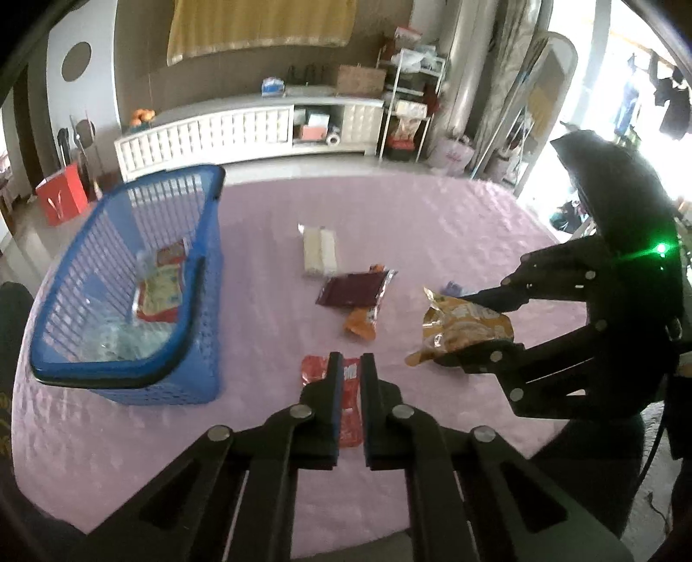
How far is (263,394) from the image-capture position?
227mm

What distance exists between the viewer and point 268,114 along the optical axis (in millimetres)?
1246

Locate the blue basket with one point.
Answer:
[143,391]

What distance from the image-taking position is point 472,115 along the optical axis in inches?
60.46

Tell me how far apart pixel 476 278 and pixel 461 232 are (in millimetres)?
114

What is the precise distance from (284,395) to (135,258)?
0.938ft

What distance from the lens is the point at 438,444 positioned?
0.200 ft

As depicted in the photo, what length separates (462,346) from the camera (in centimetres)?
13.1

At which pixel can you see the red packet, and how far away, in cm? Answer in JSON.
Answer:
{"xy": [314, 370], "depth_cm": 25.1}

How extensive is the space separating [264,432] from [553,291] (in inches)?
6.48

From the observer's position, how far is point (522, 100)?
132.7 cm

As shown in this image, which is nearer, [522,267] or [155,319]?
[522,267]

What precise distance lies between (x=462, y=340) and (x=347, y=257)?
0.25 meters

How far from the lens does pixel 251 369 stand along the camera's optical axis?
241 mm

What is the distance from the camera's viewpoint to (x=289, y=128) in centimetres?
136.5

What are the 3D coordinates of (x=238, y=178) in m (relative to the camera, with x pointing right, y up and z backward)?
(-0.630, 0.634, -1.320)

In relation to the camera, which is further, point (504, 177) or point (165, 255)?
point (504, 177)

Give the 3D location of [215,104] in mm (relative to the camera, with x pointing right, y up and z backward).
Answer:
(-813, 1124, -1159)

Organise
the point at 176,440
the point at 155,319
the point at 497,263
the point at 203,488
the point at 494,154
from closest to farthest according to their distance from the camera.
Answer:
the point at 203,488, the point at 176,440, the point at 155,319, the point at 497,263, the point at 494,154
